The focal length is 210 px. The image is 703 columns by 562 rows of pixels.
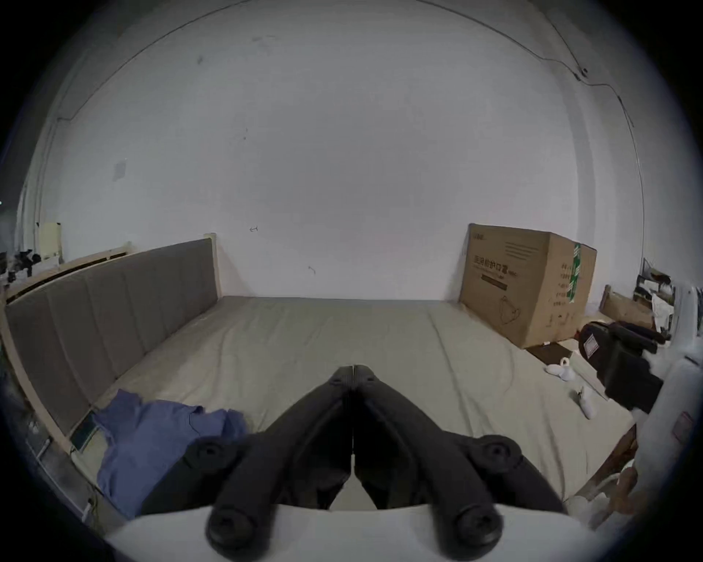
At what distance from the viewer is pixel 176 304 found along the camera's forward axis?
693mm

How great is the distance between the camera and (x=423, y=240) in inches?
44.34

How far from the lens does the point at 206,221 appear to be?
1.007 m

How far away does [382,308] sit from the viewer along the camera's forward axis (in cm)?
106.0

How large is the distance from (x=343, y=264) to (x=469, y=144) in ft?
3.523

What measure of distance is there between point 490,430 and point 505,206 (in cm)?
130.3

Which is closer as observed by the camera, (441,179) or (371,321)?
(371,321)

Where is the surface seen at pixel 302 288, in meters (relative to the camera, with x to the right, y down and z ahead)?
(-0.276, 0.039, 1.157)

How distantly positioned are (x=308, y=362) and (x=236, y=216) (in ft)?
2.959

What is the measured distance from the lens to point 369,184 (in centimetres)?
102.4

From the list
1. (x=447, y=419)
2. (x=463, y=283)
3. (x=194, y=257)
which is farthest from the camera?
(x=463, y=283)

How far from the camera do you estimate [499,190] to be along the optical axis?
1.033m

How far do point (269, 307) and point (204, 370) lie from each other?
529mm

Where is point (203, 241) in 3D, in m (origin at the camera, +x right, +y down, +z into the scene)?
(-0.787, -0.215, 0.908)

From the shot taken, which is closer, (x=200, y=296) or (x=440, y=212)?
(x=200, y=296)

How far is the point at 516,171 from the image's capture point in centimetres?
98.3

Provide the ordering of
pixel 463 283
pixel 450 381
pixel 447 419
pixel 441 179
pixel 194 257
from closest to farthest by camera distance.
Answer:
pixel 447 419
pixel 450 381
pixel 194 257
pixel 441 179
pixel 463 283

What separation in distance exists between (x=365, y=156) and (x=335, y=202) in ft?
0.996

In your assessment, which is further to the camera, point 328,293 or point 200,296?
point 328,293

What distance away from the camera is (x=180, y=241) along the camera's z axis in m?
1.017

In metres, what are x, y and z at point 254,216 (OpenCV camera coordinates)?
(-0.536, -0.359, 1.030)

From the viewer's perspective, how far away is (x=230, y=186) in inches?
38.10

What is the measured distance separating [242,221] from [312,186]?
43.5cm
